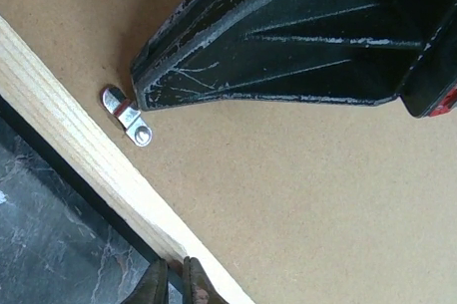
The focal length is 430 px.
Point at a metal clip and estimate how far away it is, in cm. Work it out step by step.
Position in the image: (118, 103)
Edges: (105, 88), (149, 142)
Size in the image = √((149 - 105)² + (142 - 88)²) = 70 px
True size ≈ 2.2 cm
Depth = focal length · true size / size in the image = 430 · 2.2 / 70 = 13.5 cm
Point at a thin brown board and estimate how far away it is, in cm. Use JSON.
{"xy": [344, 202], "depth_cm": 21.5}
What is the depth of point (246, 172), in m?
0.174
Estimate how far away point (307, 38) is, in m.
0.115
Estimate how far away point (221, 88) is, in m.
0.133
